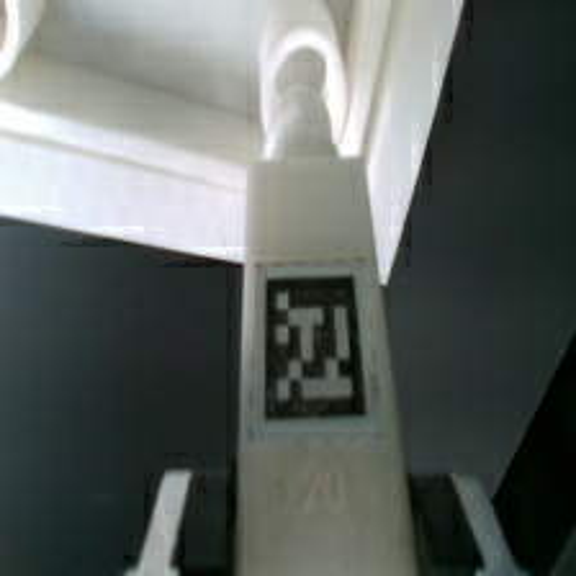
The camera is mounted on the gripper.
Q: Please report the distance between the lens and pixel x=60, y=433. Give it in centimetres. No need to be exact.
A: about 24 cm
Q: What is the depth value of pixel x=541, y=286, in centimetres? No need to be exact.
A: about 24 cm
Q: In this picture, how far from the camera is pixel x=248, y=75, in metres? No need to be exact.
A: about 0.17 m
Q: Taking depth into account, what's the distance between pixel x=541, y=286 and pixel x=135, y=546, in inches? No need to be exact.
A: about 11 in
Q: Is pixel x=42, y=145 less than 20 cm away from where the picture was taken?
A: yes
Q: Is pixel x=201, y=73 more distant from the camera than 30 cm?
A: no
